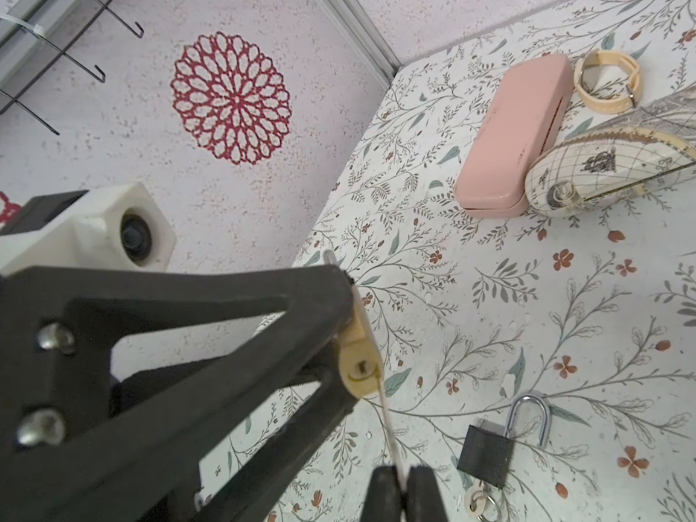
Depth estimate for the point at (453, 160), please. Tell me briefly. Depth: 44.8 centimeters.
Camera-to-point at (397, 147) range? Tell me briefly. Depth: 55.5 centimeters.
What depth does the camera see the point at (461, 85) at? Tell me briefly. Close to 51.8 centimeters.
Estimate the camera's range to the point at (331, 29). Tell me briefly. 69.8 centimeters or so.
